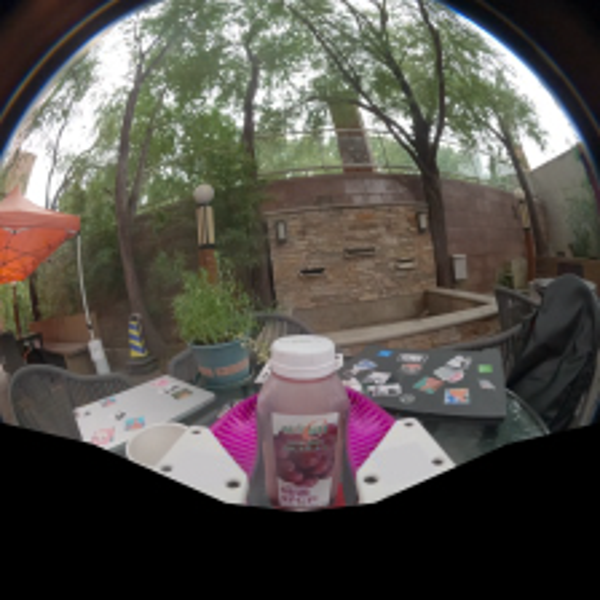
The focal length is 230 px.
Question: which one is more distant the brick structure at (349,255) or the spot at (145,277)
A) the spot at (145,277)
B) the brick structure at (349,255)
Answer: B

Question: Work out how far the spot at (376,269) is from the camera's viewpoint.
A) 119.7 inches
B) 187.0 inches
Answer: A

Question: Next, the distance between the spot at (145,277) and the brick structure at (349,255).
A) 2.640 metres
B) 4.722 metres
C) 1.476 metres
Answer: A

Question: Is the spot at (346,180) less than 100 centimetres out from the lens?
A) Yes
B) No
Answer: B

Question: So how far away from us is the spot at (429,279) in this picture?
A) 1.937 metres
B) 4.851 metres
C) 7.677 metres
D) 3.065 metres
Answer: D

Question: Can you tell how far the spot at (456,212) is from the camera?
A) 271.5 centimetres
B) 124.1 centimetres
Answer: A

